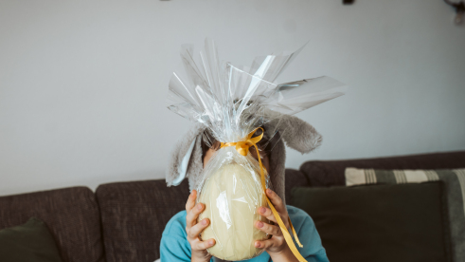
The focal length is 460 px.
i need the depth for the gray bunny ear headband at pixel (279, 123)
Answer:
0.842 m, roughly.
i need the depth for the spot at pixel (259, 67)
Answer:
0.751 m, roughly.
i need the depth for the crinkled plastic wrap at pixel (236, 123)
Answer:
0.760 m, roughly.
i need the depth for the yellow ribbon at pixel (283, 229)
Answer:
0.721 m, roughly.
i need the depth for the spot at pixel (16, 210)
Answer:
1.198 m, roughly.
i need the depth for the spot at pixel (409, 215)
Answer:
1.240 m, roughly.
